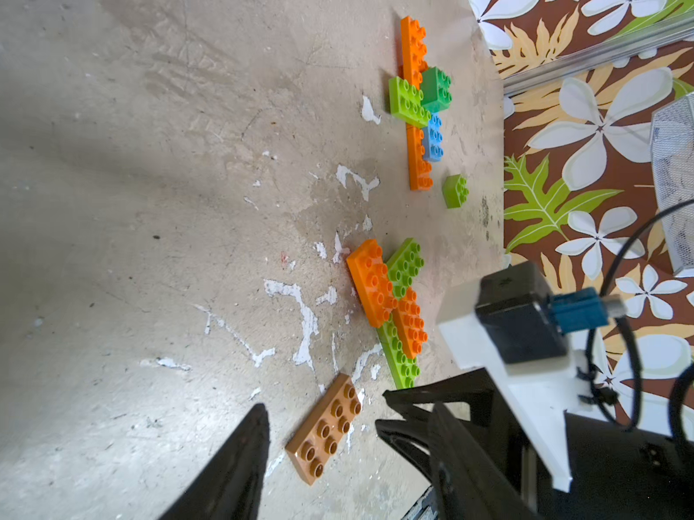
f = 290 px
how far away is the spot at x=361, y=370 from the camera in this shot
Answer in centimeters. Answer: about 25.9 centimeters
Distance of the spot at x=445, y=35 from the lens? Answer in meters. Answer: about 0.416 meters
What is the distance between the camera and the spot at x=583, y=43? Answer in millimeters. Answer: about 629 millimeters
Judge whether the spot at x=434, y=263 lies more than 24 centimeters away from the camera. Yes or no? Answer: yes
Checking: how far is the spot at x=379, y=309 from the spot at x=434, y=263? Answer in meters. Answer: about 0.159 meters
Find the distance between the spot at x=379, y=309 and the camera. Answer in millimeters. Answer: about 246 millimeters
